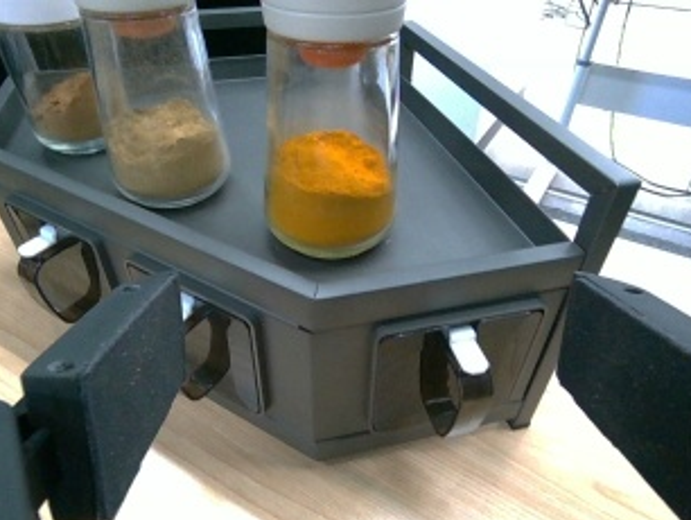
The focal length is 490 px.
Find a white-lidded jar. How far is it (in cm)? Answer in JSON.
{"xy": [330, 37], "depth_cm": 15.7}
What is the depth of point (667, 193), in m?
1.725
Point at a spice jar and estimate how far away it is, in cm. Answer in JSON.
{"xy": [168, 152], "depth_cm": 22.4}
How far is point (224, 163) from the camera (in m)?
0.251
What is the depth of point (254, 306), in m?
0.195
